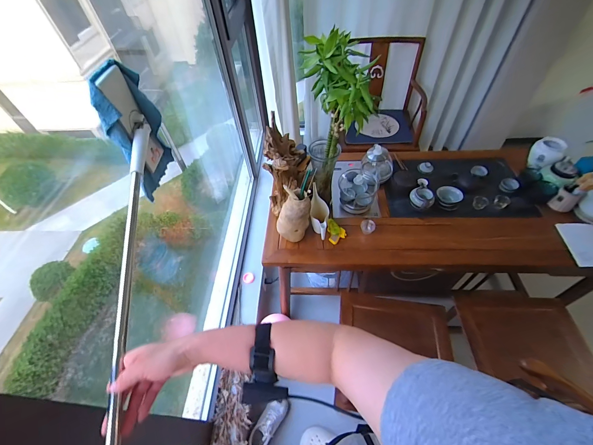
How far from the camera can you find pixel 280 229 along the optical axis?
1001 mm

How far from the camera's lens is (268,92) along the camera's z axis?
57.68 inches

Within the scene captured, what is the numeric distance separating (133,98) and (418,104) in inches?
66.14

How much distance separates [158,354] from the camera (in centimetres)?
39.3

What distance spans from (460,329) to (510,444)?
110.0cm

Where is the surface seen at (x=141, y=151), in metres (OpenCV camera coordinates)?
(-0.361, -0.166, 0.630)

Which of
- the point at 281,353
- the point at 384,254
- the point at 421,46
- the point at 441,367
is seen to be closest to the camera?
the point at 441,367

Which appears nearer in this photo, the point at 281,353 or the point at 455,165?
the point at 281,353

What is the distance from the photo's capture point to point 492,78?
5.465 feet

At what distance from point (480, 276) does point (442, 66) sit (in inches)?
52.33

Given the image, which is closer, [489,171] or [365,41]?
[489,171]

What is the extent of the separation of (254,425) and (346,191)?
1080mm

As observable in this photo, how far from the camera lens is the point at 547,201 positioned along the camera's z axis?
103.3cm

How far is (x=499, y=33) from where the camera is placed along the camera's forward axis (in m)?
1.560

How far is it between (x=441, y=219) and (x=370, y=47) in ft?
4.108

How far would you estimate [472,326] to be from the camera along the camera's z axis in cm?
108.1

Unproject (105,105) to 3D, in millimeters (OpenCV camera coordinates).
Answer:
(-404, -247, 573)

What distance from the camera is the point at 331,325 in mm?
401

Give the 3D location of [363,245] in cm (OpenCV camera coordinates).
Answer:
(26.2, 9.0, 106.1)

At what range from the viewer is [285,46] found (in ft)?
4.333

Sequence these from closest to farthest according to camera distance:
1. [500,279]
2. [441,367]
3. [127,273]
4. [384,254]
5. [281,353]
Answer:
[441,367]
[281,353]
[127,273]
[384,254]
[500,279]

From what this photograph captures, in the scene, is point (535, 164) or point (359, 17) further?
point (359, 17)

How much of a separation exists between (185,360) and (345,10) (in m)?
1.893
